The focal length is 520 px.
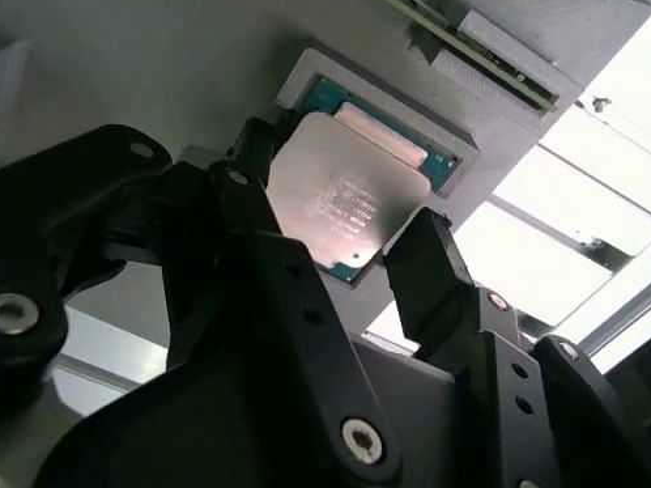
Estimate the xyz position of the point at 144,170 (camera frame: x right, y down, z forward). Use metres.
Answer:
(-0.035, -0.014, 0.097)

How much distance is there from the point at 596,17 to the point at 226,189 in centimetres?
10.8

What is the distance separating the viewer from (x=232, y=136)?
0.155 metres

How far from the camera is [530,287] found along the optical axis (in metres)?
0.197

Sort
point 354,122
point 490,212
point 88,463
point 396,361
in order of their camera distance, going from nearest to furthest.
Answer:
point 88,463 → point 396,361 → point 354,122 → point 490,212

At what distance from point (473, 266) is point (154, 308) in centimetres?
12.0

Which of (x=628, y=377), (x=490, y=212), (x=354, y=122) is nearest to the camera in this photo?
(x=354, y=122)

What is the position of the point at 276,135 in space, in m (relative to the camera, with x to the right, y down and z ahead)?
(-0.013, -0.030, 0.139)

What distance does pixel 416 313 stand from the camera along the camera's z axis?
133mm

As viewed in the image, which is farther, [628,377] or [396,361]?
[628,377]

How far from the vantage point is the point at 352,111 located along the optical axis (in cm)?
13.6

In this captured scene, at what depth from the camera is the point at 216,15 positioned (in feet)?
0.443

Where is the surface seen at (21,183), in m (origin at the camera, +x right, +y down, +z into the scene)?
(-0.048, -0.009, 0.078)

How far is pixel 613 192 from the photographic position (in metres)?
0.175

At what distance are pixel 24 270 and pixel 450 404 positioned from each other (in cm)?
6.8

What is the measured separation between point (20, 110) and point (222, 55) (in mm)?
66

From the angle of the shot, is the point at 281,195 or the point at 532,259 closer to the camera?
the point at 281,195

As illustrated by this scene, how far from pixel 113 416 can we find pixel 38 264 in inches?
0.90

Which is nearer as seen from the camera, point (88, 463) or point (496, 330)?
point (88, 463)

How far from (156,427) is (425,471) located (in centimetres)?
3.6

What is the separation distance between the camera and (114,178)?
0.297ft

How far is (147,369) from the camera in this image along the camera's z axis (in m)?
0.224

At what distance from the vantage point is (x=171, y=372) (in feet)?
0.233
